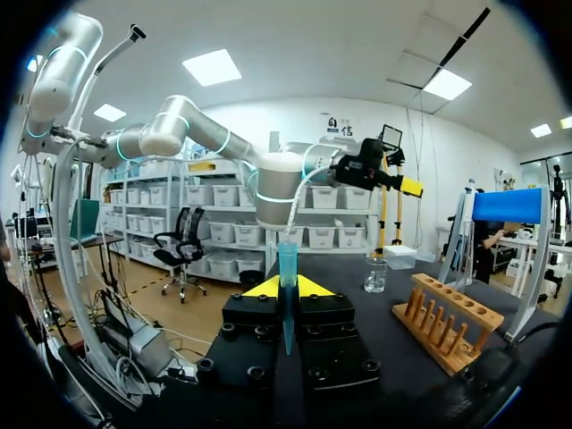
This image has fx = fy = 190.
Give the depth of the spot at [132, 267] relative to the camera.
203.6 centimetres

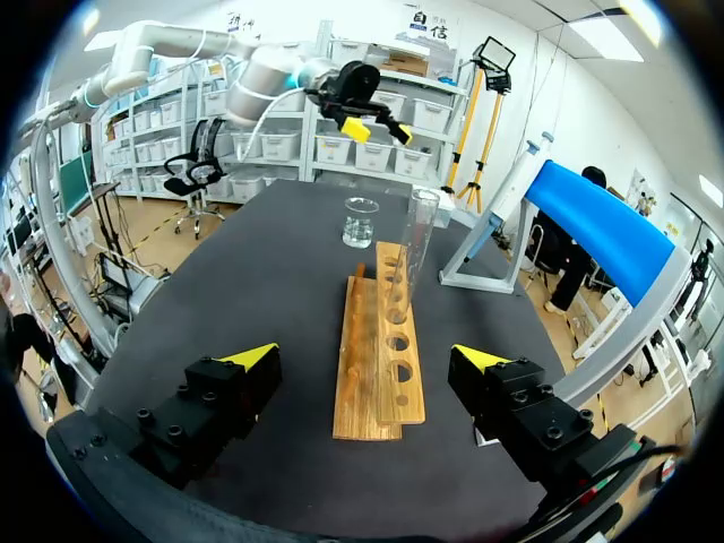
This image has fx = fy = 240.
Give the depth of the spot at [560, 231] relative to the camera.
113.3 centimetres

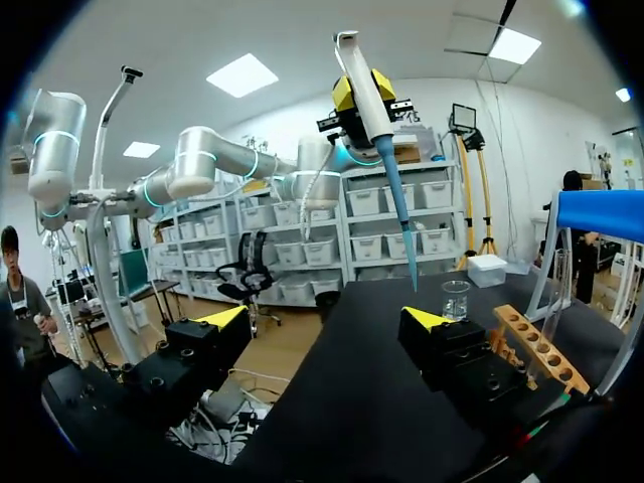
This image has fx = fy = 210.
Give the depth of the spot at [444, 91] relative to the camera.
190.3 centimetres

